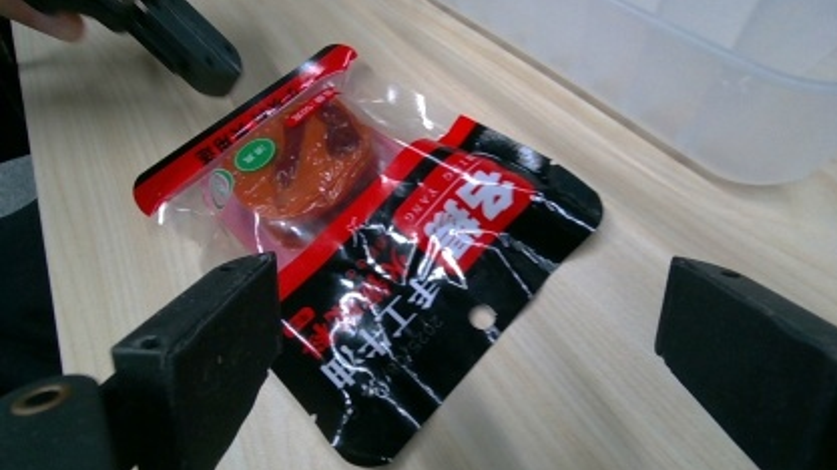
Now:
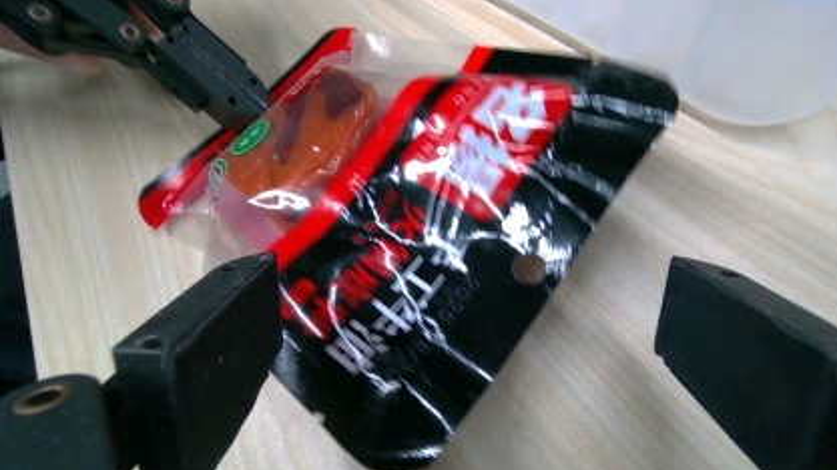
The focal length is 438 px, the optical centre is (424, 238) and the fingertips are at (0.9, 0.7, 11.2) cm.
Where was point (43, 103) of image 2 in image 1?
[65, 101]
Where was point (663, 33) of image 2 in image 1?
[673, 98]
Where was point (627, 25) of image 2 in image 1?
[639, 87]
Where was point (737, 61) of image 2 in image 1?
[739, 128]
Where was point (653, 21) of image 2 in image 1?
[664, 87]
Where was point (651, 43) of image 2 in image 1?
[662, 105]
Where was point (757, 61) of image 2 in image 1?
[756, 130]
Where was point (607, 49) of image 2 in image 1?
[619, 105]
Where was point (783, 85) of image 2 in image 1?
[778, 151]
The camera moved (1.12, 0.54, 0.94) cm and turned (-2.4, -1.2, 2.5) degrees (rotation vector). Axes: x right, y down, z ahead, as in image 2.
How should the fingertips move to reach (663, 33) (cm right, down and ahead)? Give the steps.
Match in image 1: (673, 98)
Lens distortion: small
Without the rotation = (673, 98) rotated by (2.4, 1.2, -2.5) degrees = (682, 64)
Disparity in y = 64 - 33 = 31 px
Pixels from centre = 64 - 238 = -174 px
Depth = (focal length * move down - pixels from centre * move ahead) / disparity = (438 * 0.54 - (-174) * 0.94) / 31 = (236.52 - (-163.56)) / 31 = 400.08 / 31 = 12.9 cm
Right of the camera = (x - centre x) * depth / focal length = (663 - 424) * 12.9 / 438 = 7.0 cm
Down from the camera = (y - centre y) * depth / focal length = (33 - 238) * 12.9 / 438 = -6.0 cm
From the fingertips = (right, down, depth) - fingertips = (7.0, -6.0, 12.9) - (0.9, 0.7, 11.2) = (6.1, -6.7, 1.7) cm
Is that point where the fingertips would close? no
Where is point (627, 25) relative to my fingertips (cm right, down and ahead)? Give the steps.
Match in image 1: (639, 87)
Lens distortion: small
Without the rotation = (639, 87) rotated by (2.4, 1.2, -2.5) degrees = (647, 55)
Disparity in y = 55 - 25 = 30 px
Pixels from centre = 55 - 238 = -183 px
Depth = (focal length * move down - pixels from centre * move ahead) / disparity = (438 * 0.54 - (-183) * 0.94) / 30 = (236.52 - (-172.02)) / 30 = 408.54 / 30 = 13.6 cm
Right of the camera = (x - centre x) * depth / focal length = (627 - 424) * 13.6 / 438 = 6.3 cm
Down from the camera = (y - centre y) * depth / focal length = (25 - 238) * 13.6 / 438 = -6.6 cm
From the fingertips = (right, down, depth) - fingertips = (6.3, -6.6, 13.6) - (0.9, 0.7, 11.2) = (5.4, -7.3, 2.4) cm
Is that point where the fingertips would close? no
